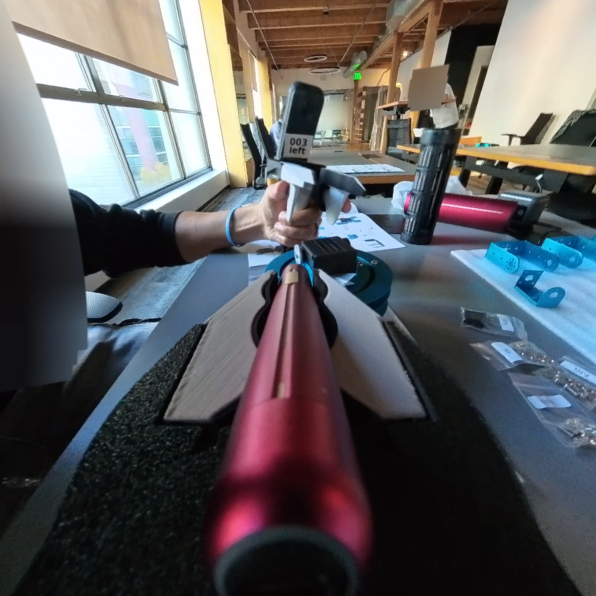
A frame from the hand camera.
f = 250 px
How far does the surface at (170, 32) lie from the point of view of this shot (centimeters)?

334.0 centimeters

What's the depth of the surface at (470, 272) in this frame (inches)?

14.7 inches

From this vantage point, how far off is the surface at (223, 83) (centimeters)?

390.2 centimeters

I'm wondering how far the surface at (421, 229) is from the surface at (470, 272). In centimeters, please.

12.3 centimeters

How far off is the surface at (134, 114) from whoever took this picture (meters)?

2.644 meters

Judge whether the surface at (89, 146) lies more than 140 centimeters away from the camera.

Yes

